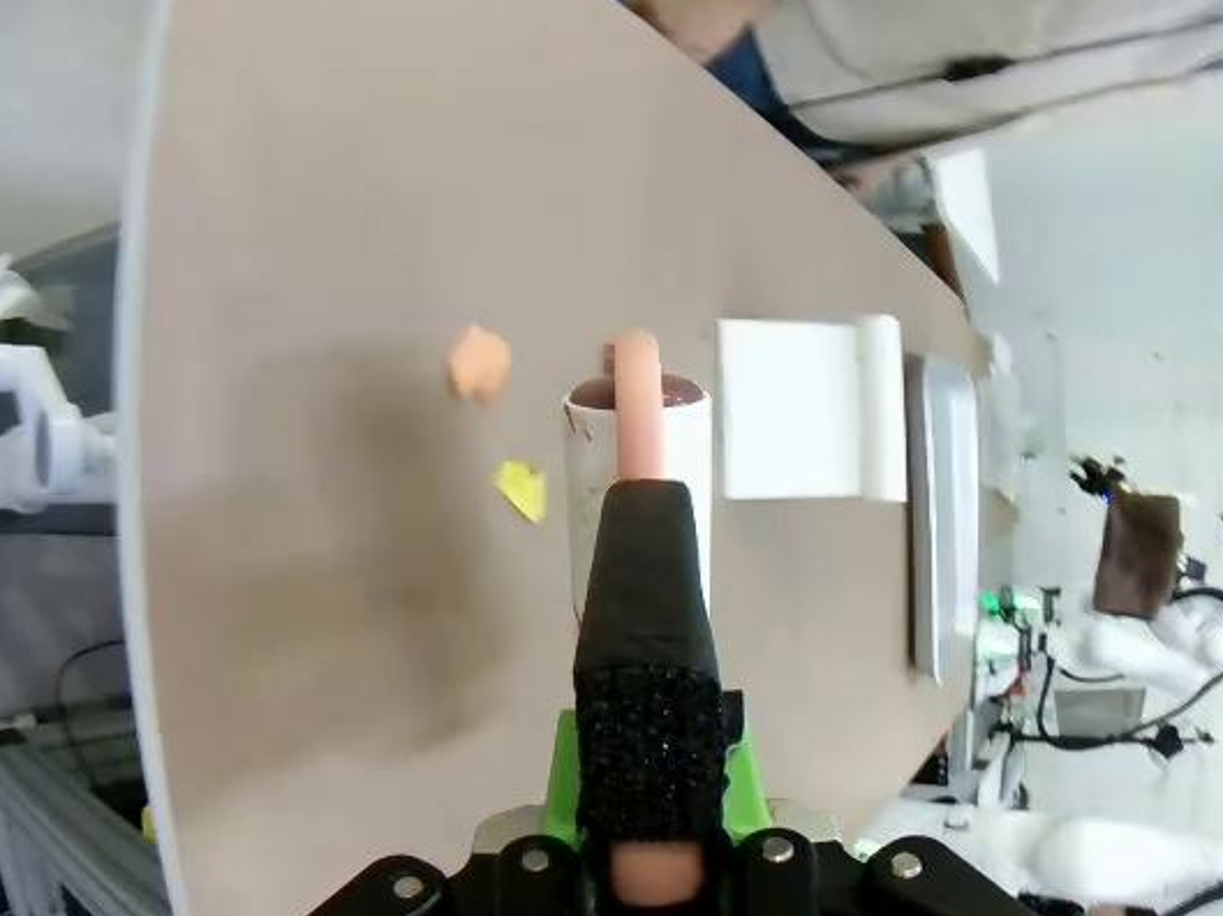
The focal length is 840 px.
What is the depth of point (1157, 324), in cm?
312.8
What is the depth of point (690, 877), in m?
0.103
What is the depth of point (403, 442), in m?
0.283
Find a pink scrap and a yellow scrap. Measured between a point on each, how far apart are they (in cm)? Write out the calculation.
Pink scrap: pixel (477, 366), depth ≈ 31.3 cm
Yellow scrap: pixel (521, 489), depth ≈ 33.2 cm
Difference in the image plane ≈ 4.9 cm
Depth difference = 33.2 - 31.3 = 1.9 cm
Distance = √(difference in the image plane² + depth difference²) = √(4.9² + 1.9²) = 5.3 cm
